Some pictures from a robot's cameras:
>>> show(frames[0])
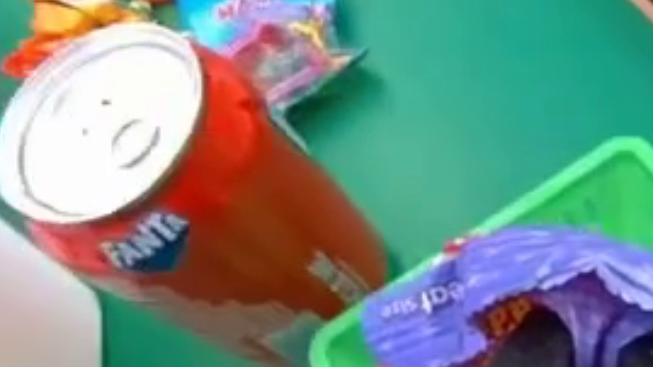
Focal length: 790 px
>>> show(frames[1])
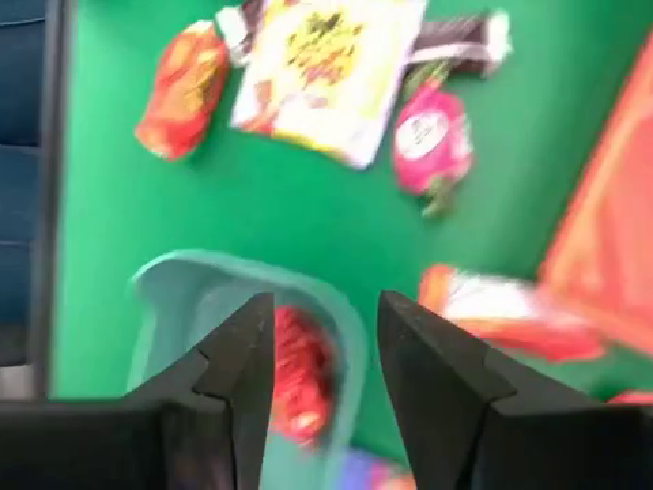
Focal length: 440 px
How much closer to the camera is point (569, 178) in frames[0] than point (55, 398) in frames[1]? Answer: 0.034 m
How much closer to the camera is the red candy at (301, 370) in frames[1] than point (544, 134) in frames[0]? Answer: 0.088 m
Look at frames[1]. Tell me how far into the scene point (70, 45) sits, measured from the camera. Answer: about 0.265 m
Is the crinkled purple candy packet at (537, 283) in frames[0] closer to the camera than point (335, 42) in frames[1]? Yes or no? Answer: yes
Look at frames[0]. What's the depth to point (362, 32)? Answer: about 0.353 m
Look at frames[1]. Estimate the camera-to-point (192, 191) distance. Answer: about 0.247 m
